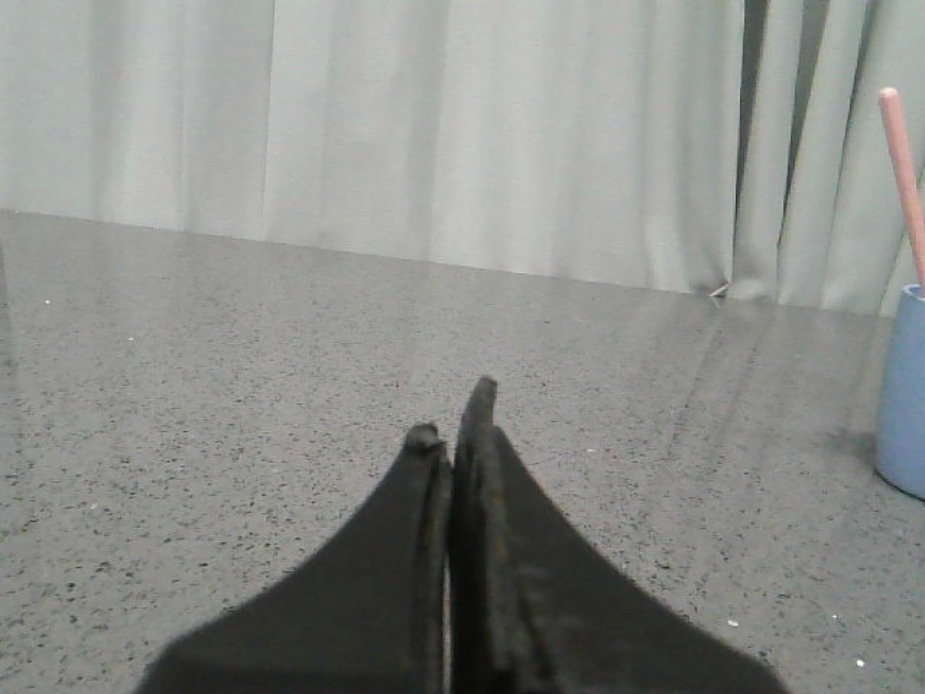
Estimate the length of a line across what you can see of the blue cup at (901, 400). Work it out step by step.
True size ≈ 10.3 cm
Opposite edges: (901, 298), (901, 487)
Size in the image = 487 - 298 = 189 px
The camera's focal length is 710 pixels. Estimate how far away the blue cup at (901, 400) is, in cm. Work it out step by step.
Distance from the camera = focal length · true size / size in the image = 710 · 10.3 / 189 = 38.7 cm
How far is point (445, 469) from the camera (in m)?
0.109
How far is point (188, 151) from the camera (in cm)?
76.8
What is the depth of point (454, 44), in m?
0.733
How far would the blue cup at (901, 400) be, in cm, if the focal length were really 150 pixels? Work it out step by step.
Distance from the camera = focal length · true size / size in the image = 150 · 10.3 / 189 = 8.2 cm
